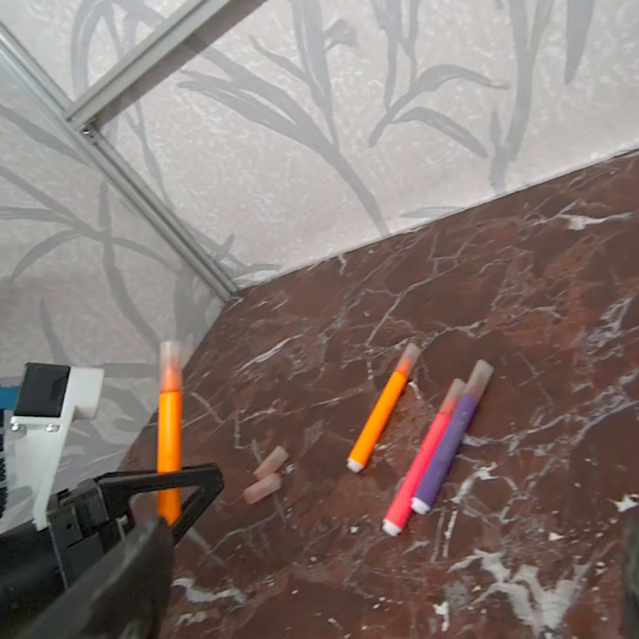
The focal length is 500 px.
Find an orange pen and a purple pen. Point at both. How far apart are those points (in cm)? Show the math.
Orange pen: pixel (372, 431), depth ≈ 47.5 cm
Purple pen: pixel (431, 483), depth ≈ 39.7 cm
Gap in the image plane ≈ 5.2 cm
Depth gap = 47.5 - 39.7 = 7.8 cm
Total distance = √(gap in the image plane² + depth gap²) = √(5.2² + 7.8²) = 9.4 cm
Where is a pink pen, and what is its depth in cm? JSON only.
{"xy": [397, 517], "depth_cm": 39.1}
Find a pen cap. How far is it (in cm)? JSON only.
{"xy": [480, 375], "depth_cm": 44.9}
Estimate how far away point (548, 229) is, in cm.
56.4
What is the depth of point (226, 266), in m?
0.989
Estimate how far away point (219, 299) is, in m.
1.005
